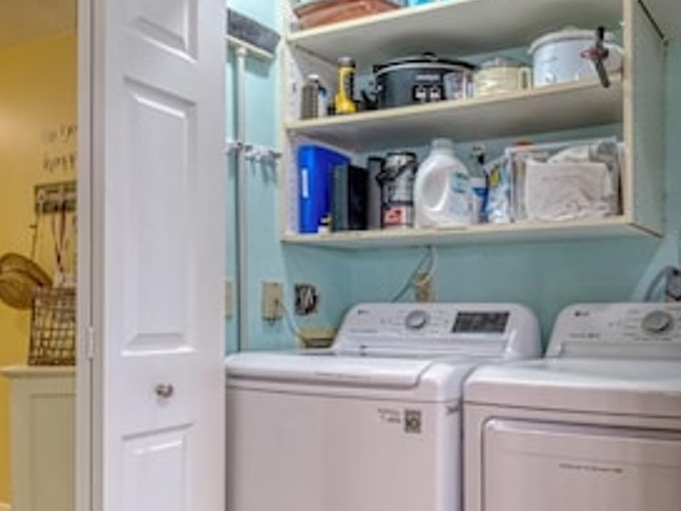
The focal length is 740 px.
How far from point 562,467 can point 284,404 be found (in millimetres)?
703

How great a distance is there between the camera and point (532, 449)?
1.52 meters

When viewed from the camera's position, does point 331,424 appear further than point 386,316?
No

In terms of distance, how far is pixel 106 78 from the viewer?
160 centimetres

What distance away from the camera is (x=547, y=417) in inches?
59.7

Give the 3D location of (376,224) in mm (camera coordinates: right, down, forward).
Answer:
(122, -95, 2354)

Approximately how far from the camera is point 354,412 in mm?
1718

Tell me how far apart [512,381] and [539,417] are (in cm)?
10

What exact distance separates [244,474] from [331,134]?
1101mm

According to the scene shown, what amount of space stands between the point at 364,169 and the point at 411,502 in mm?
1151

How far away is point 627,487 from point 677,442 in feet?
0.44

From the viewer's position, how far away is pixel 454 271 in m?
2.41

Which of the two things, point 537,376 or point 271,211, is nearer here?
point 537,376

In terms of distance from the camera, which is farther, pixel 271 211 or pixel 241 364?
pixel 271 211

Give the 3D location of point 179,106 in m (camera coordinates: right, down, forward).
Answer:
(-0.37, -0.35, 1.80)

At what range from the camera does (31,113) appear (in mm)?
3942

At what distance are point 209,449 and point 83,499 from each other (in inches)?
13.6

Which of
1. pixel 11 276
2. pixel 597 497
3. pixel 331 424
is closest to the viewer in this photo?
pixel 597 497

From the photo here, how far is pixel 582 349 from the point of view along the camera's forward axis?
197 cm

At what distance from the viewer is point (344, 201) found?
7.77ft

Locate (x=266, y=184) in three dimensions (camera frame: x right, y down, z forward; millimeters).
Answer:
(-219, -214, 2320)

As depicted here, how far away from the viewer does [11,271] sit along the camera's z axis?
3.69 meters

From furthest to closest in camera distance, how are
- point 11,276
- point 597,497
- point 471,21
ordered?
point 11,276
point 471,21
point 597,497
